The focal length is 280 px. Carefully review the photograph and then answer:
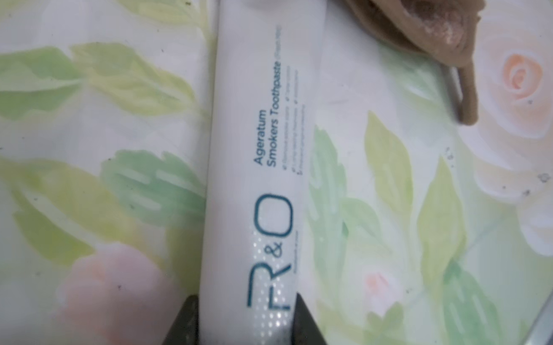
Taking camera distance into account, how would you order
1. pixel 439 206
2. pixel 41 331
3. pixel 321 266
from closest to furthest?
pixel 41 331 → pixel 321 266 → pixel 439 206

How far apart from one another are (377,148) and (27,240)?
130mm

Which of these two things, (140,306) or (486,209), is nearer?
(140,306)

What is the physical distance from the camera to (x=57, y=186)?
0.084 metres

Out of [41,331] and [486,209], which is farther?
[486,209]

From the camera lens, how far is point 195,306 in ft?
0.291

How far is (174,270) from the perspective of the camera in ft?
0.303

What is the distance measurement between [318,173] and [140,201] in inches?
2.62

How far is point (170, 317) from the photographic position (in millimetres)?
90

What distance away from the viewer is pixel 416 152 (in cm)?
13.3

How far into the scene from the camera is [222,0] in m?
0.105

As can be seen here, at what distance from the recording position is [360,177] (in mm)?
121

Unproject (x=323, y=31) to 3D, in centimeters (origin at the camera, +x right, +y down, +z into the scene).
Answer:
(2.0, -5.7, 12.2)

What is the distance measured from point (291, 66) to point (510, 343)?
0.147m

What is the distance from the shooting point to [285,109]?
0.100m

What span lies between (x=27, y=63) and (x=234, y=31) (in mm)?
70

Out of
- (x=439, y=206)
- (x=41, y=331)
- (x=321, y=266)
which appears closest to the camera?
(x=41, y=331)

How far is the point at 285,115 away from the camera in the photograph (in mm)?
100

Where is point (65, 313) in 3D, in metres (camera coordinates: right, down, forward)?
(-0.064, 0.040, 0.081)

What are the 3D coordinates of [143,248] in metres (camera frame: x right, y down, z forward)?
(-0.044, 0.023, 0.090)

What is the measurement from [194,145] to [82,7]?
6.0cm

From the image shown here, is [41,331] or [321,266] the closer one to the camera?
[41,331]

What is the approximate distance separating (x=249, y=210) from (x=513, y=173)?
13.9 cm
